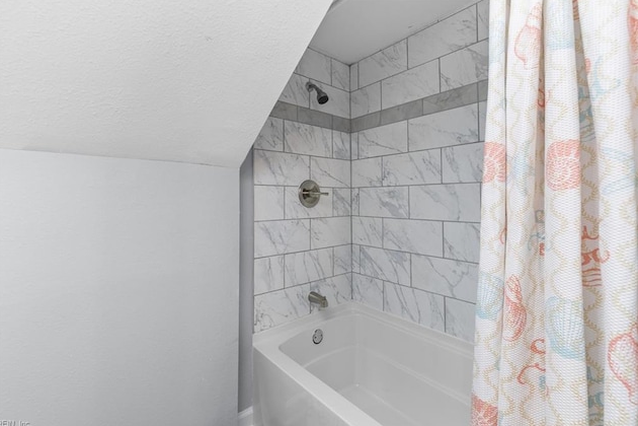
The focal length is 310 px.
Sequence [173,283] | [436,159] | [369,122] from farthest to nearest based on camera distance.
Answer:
[369,122] > [436,159] > [173,283]

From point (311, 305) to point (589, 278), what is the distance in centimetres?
142

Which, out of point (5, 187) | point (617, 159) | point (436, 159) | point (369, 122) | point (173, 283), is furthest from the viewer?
point (369, 122)

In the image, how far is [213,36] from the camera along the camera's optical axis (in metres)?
0.96

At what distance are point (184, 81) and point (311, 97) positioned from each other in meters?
1.00

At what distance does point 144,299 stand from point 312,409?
2.62 ft

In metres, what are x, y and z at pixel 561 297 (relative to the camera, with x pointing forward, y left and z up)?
(0.66, -0.51, -0.18)

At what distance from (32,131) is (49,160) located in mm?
110

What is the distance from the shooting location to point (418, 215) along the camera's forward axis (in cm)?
177

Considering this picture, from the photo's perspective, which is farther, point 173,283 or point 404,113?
point 404,113

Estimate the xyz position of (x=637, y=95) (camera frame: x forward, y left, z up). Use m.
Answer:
(0.66, -0.67, 0.25)

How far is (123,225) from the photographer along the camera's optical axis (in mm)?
1188

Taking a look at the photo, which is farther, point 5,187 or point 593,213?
point 5,187

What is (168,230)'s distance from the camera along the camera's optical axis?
50.7 inches

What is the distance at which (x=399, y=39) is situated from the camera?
1842 millimetres

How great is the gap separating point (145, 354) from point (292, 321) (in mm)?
782

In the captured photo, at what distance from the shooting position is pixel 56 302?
1.08 m

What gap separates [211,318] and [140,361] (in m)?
0.30

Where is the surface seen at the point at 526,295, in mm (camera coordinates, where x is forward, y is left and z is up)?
(759, -501, -200)

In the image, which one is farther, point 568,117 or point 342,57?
point 342,57

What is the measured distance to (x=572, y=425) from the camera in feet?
2.13

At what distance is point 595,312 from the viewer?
0.71m

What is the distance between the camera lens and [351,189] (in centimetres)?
215
